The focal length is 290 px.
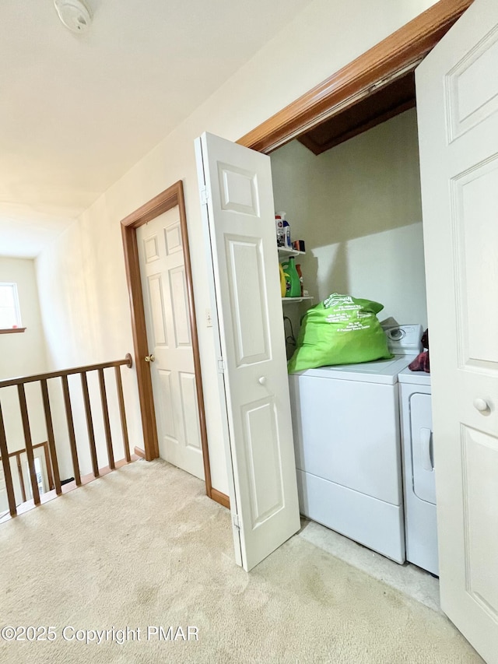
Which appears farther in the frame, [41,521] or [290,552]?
[41,521]

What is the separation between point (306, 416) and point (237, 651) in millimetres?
953

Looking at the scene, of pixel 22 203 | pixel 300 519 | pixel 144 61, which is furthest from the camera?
pixel 22 203

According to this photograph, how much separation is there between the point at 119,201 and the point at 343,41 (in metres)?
2.00

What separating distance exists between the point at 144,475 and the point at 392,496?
1890 mm

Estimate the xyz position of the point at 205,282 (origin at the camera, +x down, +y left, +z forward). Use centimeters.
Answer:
(-31, 28, 184)

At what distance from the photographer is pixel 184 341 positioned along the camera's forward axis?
226cm

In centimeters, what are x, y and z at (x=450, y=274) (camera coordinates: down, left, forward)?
(-18, -64, 93)

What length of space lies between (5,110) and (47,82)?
1.18ft

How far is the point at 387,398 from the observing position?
51.4 inches

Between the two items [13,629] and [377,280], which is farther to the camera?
[377,280]

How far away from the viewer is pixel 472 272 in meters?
0.87

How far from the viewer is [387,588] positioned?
1.25 meters

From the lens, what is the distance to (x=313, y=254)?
226 centimetres

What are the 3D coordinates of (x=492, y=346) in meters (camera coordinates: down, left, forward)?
(0.04, -0.70, 0.84)

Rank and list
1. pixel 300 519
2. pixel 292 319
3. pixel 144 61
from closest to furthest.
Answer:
pixel 144 61
pixel 300 519
pixel 292 319

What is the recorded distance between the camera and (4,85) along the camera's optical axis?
1.41 meters

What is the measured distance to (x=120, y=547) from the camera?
1613 mm

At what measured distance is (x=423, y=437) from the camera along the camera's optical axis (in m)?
1.24

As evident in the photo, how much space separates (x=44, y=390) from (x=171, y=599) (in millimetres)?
1663

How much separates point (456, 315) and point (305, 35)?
1.29 meters

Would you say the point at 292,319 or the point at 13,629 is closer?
the point at 13,629

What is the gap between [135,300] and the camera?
2.50 meters
